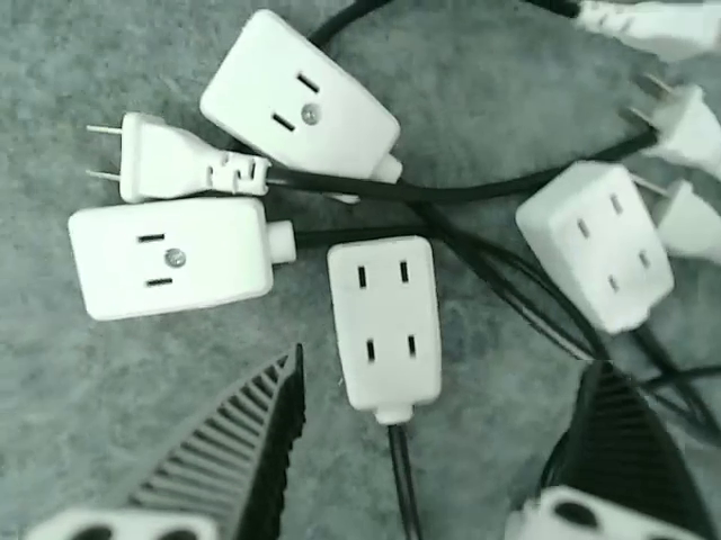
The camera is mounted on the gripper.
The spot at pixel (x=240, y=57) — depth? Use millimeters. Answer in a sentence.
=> The image puts the spot at pixel (x=240, y=57) at a depth of 124 millimeters.
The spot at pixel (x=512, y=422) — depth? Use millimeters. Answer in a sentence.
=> The image puts the spot at pixel (x=512, y=422) at a depth of 176 millimeters.
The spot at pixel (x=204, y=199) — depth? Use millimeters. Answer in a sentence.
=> The image puts the spot at pixel (x=204, y=199) at a depth of 136 millimeters.
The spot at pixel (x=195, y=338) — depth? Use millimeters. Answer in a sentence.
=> The image puts the spot at pixel (x=195, y=338) at a depth of 158 millimeters.
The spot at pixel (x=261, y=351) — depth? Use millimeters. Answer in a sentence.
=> The image puts the spot at pixel (x=261, y=351) at a depth of 161 millimeters.
